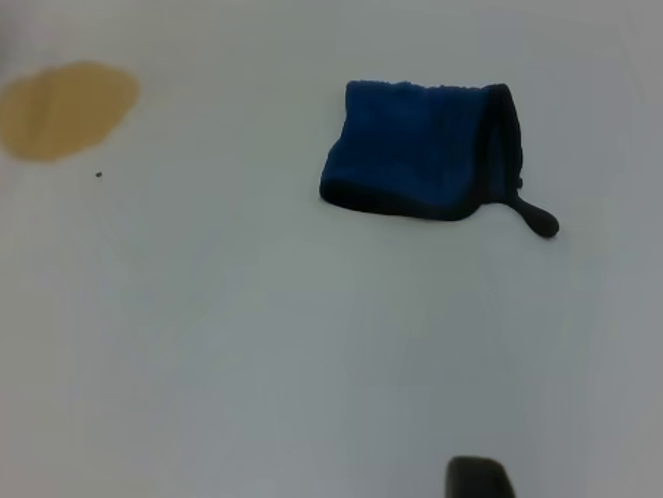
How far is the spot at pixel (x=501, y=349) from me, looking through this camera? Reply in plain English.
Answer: That's 52.2 cm.
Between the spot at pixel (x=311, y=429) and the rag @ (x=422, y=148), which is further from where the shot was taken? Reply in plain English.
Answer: I think the rag @ (x=422, y=148).
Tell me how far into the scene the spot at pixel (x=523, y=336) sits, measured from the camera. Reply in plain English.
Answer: Roughly 52.8 cm.
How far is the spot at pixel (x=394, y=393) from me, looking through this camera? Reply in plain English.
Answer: The camera is 50.5 cm from the spot at pixel (x=394, y=393).
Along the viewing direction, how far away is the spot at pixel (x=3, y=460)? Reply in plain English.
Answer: 48.0 cm or so.
